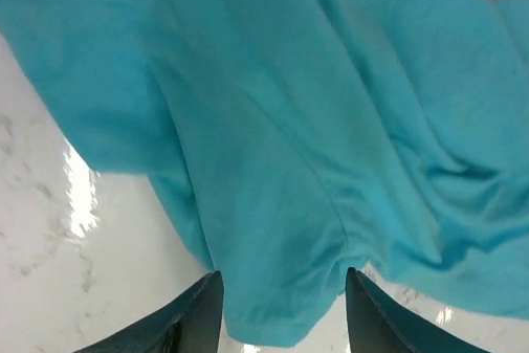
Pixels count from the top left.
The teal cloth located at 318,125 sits 7.9 cm from the gripper's fingertips.
